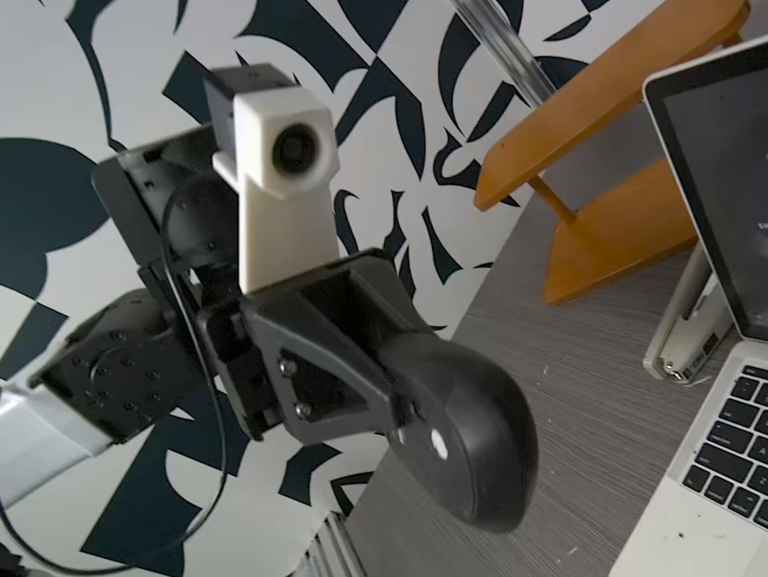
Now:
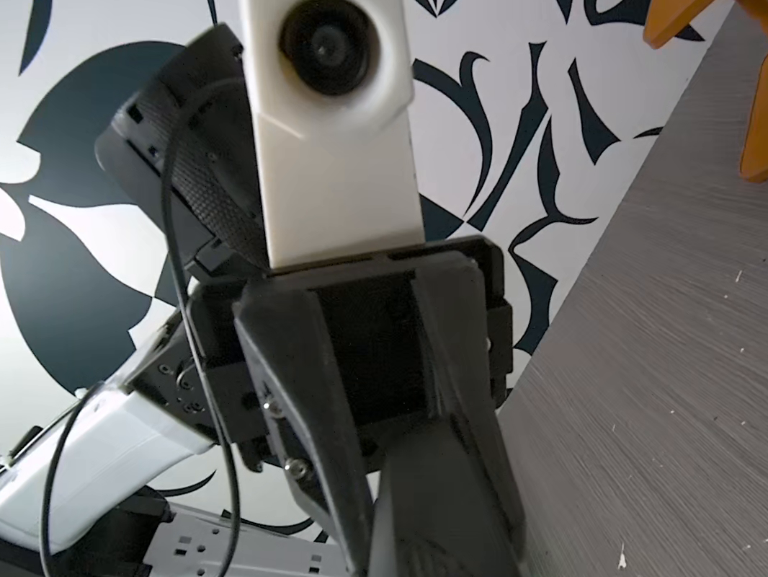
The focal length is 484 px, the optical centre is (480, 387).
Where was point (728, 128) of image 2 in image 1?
[536, 268]
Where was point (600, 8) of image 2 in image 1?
[445, 174]
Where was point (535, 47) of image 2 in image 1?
[396, 194]
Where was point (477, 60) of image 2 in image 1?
[348, 196]
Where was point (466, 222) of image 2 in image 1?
hidden
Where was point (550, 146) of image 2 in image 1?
[407, 267]
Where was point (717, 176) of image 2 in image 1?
[531, 300]
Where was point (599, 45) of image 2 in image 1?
[444, 199]
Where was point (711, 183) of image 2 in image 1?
[527, 305]
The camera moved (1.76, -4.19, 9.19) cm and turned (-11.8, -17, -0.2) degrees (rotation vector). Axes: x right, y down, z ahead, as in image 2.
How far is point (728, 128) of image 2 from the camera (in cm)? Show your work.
Same point in image 1: (536, 268)
Lens distortion: small, but non-square pixels can throw off triangulation
Estimated depth ≈ 48.5 cm
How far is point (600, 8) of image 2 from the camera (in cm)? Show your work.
Same point in image 1: (445, 174)
Lens distortion: small, but non-square pixels can throw off triangulation
Estimated depth ≈ 57.4 cm
